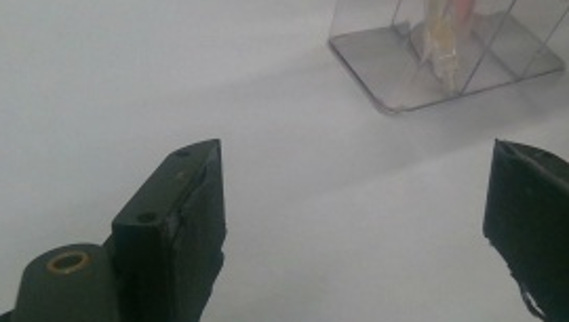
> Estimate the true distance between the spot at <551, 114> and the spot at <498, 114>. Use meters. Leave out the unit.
0.030
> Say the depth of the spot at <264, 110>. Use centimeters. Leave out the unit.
19.5
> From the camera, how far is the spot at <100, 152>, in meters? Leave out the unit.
0.171
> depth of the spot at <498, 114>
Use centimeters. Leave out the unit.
21.2
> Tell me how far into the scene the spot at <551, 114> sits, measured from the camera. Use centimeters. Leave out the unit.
21.8
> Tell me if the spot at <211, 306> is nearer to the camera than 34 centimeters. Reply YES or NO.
YES.
